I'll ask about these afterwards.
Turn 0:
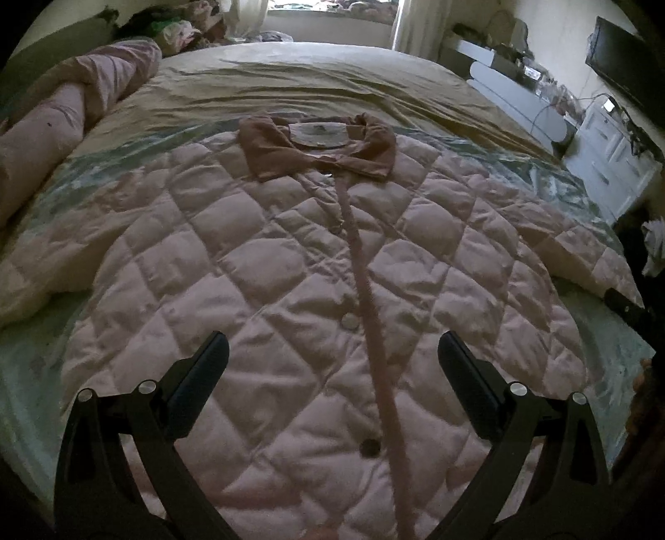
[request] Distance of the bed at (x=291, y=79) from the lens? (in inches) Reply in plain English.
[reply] The depth is 22.0 in.
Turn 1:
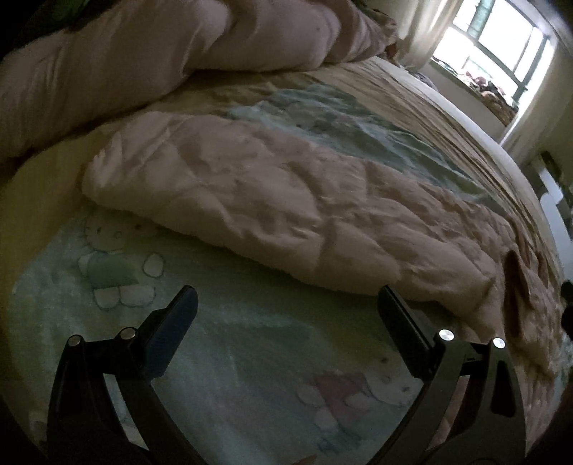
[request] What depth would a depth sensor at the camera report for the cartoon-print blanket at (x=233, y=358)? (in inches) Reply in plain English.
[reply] Estimated at 4.7 in.
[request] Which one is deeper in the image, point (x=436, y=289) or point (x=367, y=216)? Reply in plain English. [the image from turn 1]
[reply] Point (x=367, y=216) is deeper.
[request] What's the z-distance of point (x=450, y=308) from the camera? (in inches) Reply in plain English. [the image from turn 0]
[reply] Close to 8.1 in.
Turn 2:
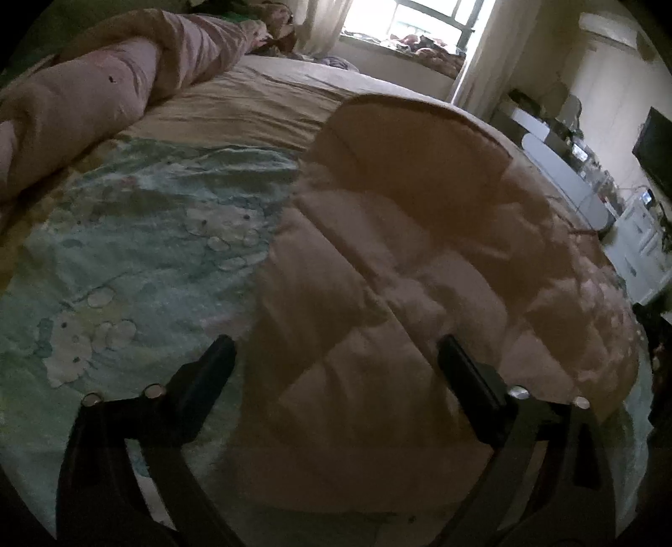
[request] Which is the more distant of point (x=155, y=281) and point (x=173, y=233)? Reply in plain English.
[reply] It would be point (x=173, y=233).
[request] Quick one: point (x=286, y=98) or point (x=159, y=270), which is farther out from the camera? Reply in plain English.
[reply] Point (x=286, y=98) is further away.
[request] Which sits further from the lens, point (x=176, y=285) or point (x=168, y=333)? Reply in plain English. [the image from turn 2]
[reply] The farther one is point (x=176, y=285).
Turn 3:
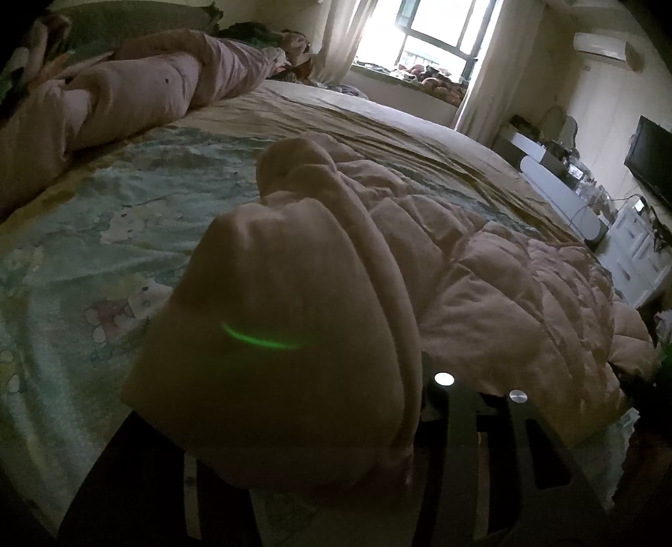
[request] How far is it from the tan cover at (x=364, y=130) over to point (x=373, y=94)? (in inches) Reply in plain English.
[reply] Somewhere around 78.9 in.
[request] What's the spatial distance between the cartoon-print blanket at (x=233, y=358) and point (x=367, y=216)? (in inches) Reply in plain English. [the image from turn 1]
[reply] I'd say 5.9 in.
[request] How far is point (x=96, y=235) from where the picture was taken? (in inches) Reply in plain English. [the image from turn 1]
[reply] The camera is 5.4 in from point (x=96, y=235).
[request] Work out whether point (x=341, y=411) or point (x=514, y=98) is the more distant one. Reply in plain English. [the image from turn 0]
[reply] Farther: point (x=514, y=98)
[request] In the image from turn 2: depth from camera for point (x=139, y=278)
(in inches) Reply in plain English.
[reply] Approximately 7.5 in.
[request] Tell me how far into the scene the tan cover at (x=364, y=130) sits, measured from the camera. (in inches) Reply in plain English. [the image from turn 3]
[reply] Around 28.7 in.
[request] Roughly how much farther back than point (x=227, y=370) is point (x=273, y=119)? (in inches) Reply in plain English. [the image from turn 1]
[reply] Close to 6.6 in.
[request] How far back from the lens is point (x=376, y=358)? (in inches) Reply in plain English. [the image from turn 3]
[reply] 2.5 in.
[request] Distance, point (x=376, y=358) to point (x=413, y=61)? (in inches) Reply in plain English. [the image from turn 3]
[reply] Around 139.8 in, point to point.
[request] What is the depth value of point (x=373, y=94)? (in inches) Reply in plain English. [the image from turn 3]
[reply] Depth: 86.0 in.
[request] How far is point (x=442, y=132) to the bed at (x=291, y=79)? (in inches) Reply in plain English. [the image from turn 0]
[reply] Estimated: 16.8 in.
